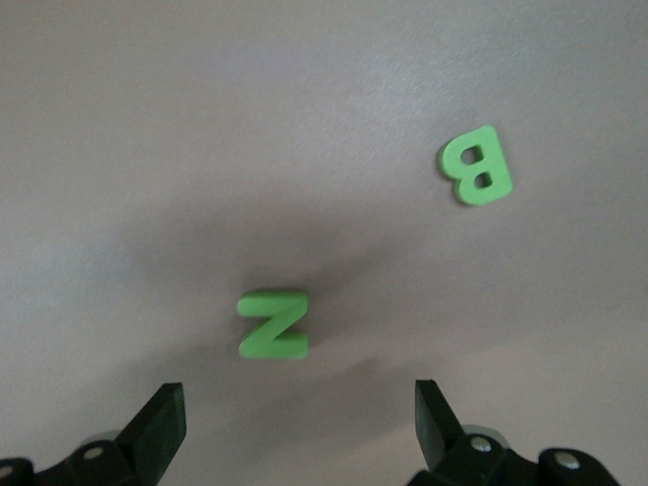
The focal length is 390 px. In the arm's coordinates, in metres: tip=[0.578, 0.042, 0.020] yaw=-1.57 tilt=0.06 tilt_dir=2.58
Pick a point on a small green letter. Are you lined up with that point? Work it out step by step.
Small green letter: at (489, 169)
Going straight down, the gripper lands at: (304, 359)
Gap right in the image ≈ 0.080 m
Gap up in the image ≈ 0.090 m
Image right, in the arm's axes = (cos(yaw), sin(yaw)) = (cos(-1.57), sin(-1.57)) = (0.001, -1.000)
Image up, in the arm's axes = (-sin(yaw), cos(yaw)) = (1.000, 0.001)
Move = gap right * image right + gap up * image up = 0.080 * (0.001, -1.000) + 0.090 * (1.000, 0.001) = (0.090, -0.080) m
Target = tip + move = (0.578, 0.042) + (0.090, -0.080) = (0.668, -0.038) m
Distance to move = sqrt(0.090^2 + (-0.080)^2) = 0.120 m
Lined up (within 0.02 m)? 0.120 >= 0.02, so no
